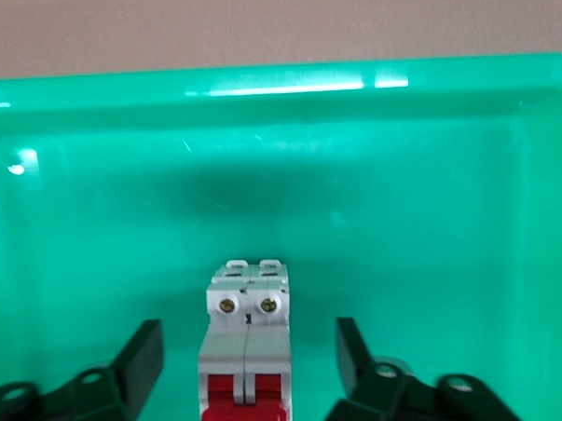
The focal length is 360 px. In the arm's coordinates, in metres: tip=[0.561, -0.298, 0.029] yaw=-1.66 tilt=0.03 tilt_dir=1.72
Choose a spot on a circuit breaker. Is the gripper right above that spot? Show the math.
Circuit breaker: at (249, 342)
Going straight down, the gripper lands at: (248, 330)
Offset right in the picture ~ 0.003 m
Offset up in the picture ~ 0.005 m (as if seen from straight overhead; perspective puts the point's pixel below the landing spot)
Picture right, in the arm's axes = (cos(yaw), sin(yaw)) = (cos(-1.66), sin(-1.66)) = (-0.089, -0.996)
Picture up, in the arm's axes = (-sin(yaw), cos(yaw)) = (0.996, -0.089)
Move = offset right * picture right + offset up * picture up = 0.003 * (-0.089, -0.996) + 0.005 * (0.996, -0.089) = (0.005, -0.003) m
New position = tip + move = (0.561, -0.298) + (0.005, -0.003) = (0.566, -0.301) m
Length of the move = sqrt(0.005**2 + (-0.003)**2) = 0.006 m
Lined up (within 0.02 m)? 0.006 < 0.02, so yes
